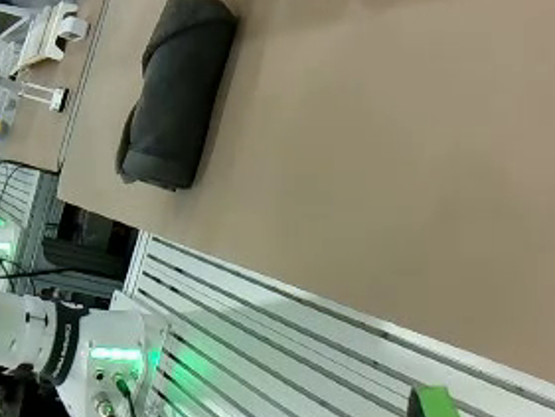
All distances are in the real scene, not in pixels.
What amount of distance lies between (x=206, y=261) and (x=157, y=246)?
176 millimetres

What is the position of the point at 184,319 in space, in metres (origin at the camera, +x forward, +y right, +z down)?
(1.003, -0.130, 0.156)

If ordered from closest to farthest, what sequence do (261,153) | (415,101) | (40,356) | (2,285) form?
(415,101), (261,153), (40,356), (2,285)

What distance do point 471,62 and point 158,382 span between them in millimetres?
719

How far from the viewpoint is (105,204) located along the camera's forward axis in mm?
958

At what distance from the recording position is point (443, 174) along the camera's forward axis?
45.6 cm

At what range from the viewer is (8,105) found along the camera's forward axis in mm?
2641

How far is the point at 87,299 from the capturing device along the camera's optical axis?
206.0cm

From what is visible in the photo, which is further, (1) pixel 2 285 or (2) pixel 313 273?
(1) pixel 2 285

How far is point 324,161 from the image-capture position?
0.57 meters

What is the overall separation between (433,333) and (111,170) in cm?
65.2

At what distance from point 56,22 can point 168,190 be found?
1.59 m

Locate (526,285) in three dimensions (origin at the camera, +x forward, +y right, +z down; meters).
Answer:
(0.381, 0.138, 0.041)

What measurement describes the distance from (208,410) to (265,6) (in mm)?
499

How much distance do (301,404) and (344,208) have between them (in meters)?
0.30

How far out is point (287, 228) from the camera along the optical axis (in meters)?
0.59

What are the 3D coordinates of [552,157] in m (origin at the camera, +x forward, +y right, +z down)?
(0.387, 0.155, -0.030)

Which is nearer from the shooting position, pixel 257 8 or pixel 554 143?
pixel 554 143

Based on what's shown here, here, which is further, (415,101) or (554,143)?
(415,101)

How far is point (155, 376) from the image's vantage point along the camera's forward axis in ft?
3.34

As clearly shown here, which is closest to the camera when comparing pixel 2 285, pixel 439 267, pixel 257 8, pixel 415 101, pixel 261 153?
pixel 439 267

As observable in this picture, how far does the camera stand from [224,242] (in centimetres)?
66.7

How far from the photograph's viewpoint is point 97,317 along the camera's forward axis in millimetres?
1048
